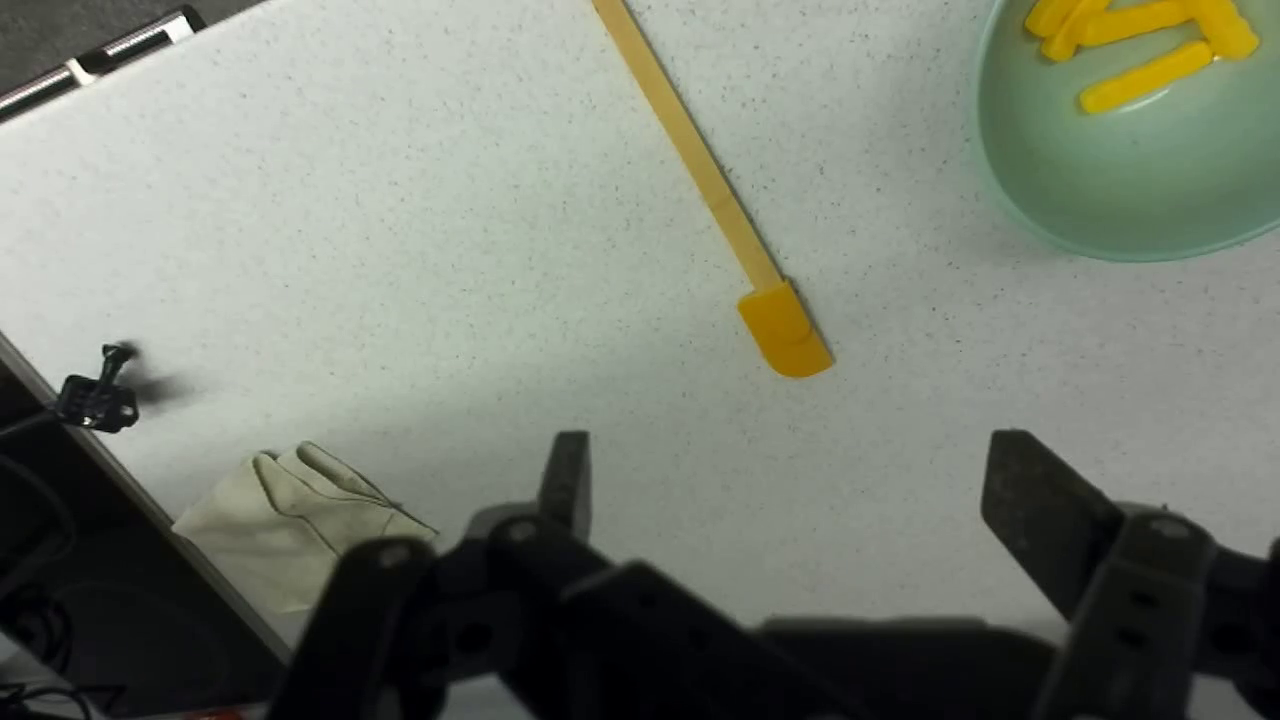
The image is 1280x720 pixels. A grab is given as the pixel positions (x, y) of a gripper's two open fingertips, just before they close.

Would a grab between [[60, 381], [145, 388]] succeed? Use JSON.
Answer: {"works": true}

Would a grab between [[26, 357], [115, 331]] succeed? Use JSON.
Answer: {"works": false, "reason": "misses"}

